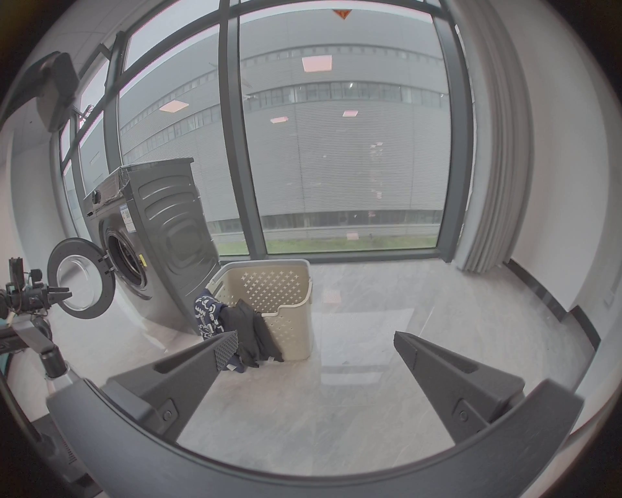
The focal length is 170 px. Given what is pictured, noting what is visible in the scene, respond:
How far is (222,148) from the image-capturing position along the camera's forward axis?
37.83 inches

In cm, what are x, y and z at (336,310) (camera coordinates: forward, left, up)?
(85.3, -13.0, -32.6)

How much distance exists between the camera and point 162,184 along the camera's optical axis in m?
0.523

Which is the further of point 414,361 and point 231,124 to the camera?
point 231,124

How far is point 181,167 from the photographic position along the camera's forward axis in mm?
617

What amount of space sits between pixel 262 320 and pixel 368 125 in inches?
46.06

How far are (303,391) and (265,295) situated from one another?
43.7 centimetres

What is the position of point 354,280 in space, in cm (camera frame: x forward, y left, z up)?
(105.9, -27.5, -20.4)

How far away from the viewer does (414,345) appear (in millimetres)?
75

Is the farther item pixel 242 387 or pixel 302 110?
pixel 302 110

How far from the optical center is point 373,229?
3.975ft

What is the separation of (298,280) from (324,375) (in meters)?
0.397

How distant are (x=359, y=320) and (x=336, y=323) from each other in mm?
118

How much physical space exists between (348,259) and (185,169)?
1162 mm

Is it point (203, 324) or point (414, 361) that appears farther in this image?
point (203, 324)

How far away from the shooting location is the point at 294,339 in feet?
1.756

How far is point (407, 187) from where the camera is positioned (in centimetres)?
103.7

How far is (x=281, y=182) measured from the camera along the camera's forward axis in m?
1.091

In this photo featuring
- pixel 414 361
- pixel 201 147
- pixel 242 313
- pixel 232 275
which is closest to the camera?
pixel 414 361

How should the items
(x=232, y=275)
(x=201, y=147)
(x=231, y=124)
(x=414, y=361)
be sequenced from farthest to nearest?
(x=201, y=147), (x=231, y=124), (x=232, y=275), (x=414, y=361)

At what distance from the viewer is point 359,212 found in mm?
1158

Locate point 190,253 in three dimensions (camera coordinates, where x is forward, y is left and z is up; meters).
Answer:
(0.701, 0.582, -0.023)

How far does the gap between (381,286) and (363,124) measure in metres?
1.015
